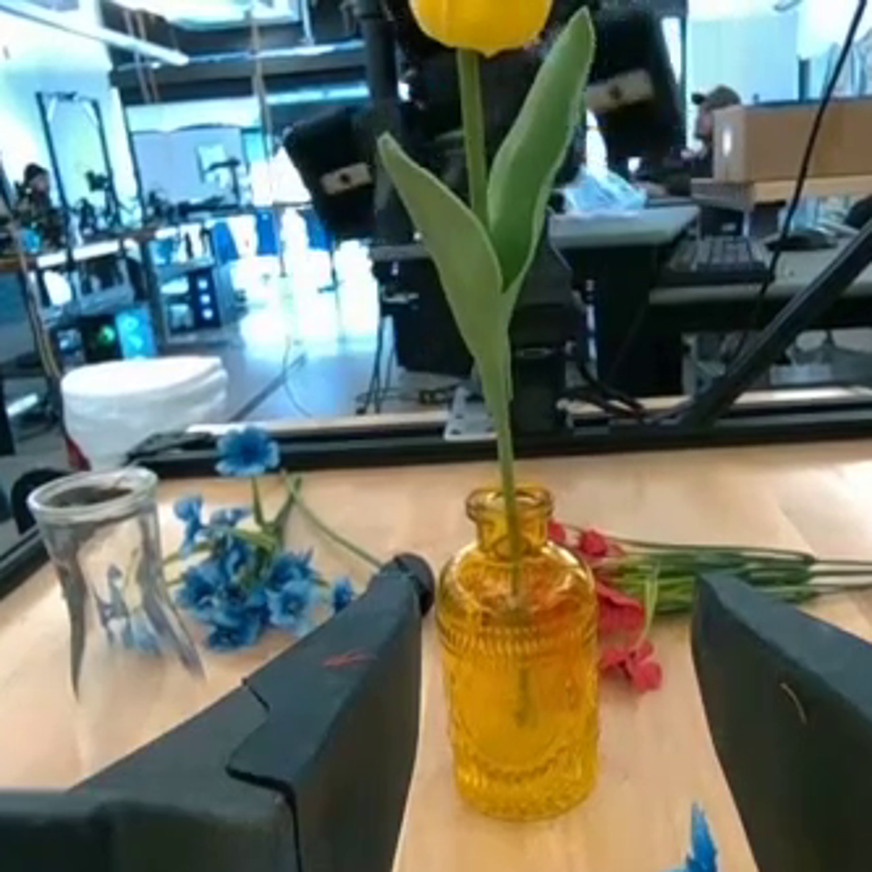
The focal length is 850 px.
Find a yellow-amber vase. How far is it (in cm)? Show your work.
Position in the image: (519, 650)
Edge pixels: (443, 653), (595, 653)
Span in pixels = 595 − 443 = 152 px
True span ≈ 5.7 cm
Distance = focal length × true span / span in pixels = 850 × 5.7 / 152 = 31.9 cm
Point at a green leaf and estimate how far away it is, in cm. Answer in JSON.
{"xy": [543, 132], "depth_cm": 23.1}
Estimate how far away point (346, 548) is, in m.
0.605
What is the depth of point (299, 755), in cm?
6.2
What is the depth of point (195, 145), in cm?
467.9
